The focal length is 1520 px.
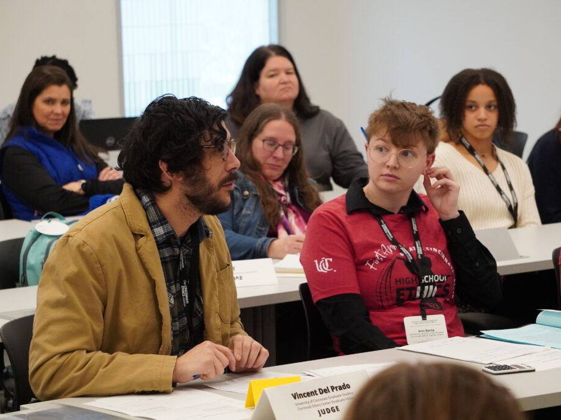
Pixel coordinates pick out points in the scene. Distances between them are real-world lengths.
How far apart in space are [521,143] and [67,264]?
7.22m

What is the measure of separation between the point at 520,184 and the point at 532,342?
3638 mm

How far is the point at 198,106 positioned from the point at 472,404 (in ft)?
8.00

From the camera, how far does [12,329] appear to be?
12.0ft

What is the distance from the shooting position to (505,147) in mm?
8332

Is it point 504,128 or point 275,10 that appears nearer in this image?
point 504,128

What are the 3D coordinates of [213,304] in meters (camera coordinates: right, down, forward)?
(-0.16, 0.23, 3.75)

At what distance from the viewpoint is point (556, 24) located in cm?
1262

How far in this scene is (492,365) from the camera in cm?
347

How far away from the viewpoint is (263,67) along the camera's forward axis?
28.9 feet

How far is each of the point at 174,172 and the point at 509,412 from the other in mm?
2389

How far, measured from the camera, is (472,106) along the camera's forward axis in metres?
7.40

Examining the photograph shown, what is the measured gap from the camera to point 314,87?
58.3ft

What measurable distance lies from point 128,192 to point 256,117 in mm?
3105

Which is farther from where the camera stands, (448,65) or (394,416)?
(448,65)

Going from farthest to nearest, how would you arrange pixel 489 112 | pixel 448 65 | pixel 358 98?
1. pixel 358 98
2. pixel 448 65
3. pixel 489 112

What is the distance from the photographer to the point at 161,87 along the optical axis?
16440mm

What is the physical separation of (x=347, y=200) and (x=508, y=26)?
905cm

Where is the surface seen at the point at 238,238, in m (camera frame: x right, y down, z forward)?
(-0.17, 0.12, 6.37)

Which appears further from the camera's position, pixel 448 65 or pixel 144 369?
pixel 448 65

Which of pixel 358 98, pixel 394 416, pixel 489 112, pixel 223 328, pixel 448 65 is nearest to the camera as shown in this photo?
pixel 394 416

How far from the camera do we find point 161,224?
11.9 feet

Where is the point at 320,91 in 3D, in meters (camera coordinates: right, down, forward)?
(0.47, -1.38, 17.84)
